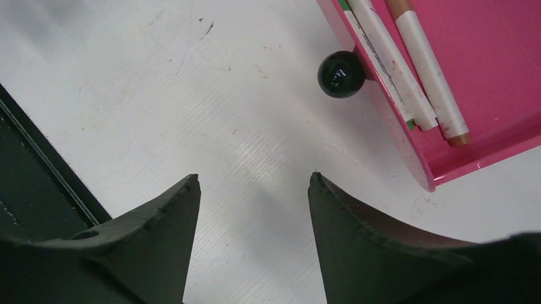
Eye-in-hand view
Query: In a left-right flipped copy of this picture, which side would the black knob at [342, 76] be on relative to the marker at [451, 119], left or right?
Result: right
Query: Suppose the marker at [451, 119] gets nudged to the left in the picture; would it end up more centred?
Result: yes
